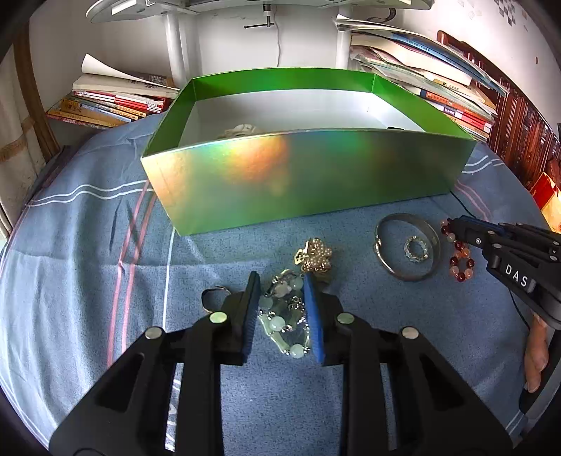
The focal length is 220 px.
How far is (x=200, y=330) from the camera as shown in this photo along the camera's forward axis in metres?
0.07

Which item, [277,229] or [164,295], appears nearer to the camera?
[164,295]

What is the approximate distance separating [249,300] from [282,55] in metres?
0.52

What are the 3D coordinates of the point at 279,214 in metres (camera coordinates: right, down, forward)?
(-0.001, -0.006, 0.156)

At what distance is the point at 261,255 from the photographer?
0.473 ft

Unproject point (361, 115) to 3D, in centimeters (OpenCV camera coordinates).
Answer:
(12.9, -17.1, 29.5)

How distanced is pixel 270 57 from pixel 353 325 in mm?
528

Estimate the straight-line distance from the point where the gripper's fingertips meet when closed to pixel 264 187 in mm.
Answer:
57

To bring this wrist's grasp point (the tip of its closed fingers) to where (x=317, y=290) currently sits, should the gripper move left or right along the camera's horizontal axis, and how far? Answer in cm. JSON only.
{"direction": "right", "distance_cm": 1.8}

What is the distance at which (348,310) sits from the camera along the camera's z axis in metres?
0.12

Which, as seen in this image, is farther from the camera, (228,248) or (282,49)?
(282,49)

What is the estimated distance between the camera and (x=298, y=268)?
138mm

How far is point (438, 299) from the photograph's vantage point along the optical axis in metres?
0.12

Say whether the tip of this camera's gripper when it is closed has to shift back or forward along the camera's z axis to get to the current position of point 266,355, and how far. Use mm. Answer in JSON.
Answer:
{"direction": "back", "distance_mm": 28}

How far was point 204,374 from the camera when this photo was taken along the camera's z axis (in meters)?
0.05

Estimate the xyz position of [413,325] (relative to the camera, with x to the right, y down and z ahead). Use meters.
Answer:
(0.085, 0.066, 0.108)

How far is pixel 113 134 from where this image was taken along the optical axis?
0.29 metres

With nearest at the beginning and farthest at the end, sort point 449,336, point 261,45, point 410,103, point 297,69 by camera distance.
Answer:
point 449,336 < point 410,103 < point 297,69 < point 261,45

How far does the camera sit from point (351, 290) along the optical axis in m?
0.13

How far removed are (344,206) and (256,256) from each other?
0.08 m

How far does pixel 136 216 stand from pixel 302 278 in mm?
154

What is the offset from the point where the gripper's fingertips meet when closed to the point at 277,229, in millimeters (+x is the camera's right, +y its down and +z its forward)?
(-2, -30, 27)

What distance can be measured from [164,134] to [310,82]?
0.22 metres

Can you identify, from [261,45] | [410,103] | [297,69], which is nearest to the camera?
[410,103]

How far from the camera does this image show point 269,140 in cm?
10.6
